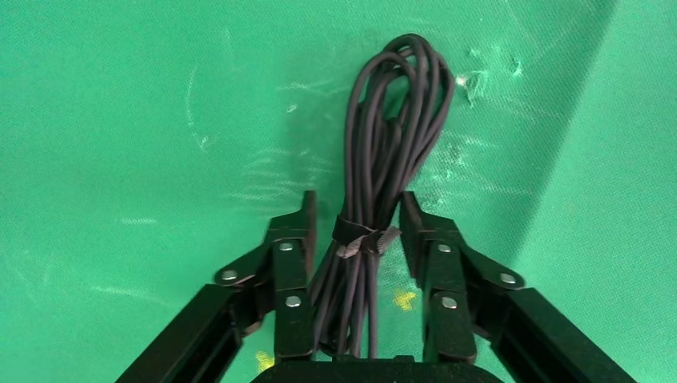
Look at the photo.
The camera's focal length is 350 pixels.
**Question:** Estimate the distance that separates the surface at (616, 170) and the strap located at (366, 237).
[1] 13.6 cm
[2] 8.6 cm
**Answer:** 1

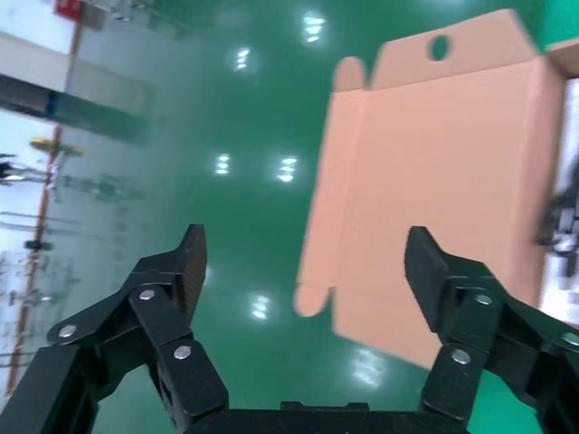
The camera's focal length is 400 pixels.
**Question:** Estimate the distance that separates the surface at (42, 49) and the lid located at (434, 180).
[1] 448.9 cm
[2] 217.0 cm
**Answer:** 1

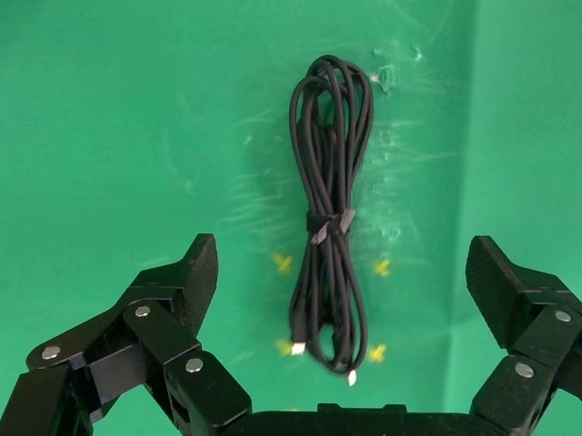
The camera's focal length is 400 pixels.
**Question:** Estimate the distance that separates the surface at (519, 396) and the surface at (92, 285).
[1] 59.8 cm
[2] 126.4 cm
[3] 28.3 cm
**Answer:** 3

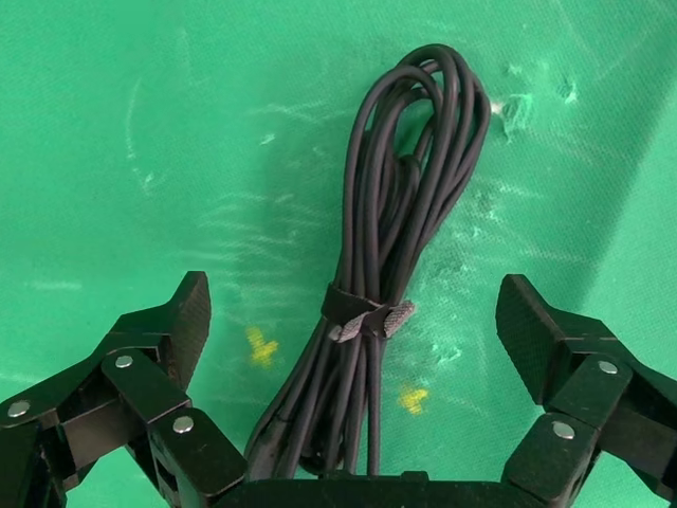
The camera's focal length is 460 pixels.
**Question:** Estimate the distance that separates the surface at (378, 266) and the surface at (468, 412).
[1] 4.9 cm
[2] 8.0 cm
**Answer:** 2

